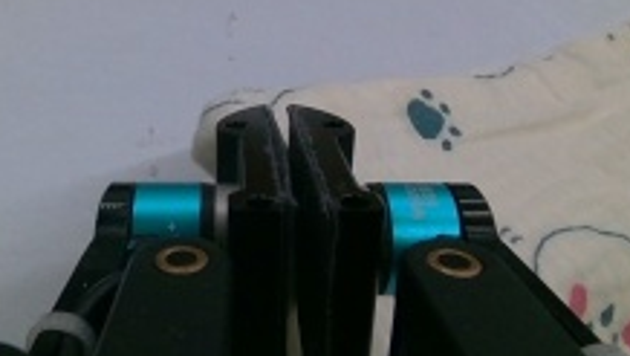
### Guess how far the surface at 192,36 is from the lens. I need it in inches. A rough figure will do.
7 in.

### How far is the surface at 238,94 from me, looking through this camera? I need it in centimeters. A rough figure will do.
That's 17 cm.

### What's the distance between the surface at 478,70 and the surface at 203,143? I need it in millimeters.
My estimate is 97 mm.

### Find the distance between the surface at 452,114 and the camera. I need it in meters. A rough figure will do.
I'd estimate 0.19 m.

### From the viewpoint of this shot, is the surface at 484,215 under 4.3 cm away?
No.

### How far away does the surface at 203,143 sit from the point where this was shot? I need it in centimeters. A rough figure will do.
The camera is 15 cm from the surface at 203,143.

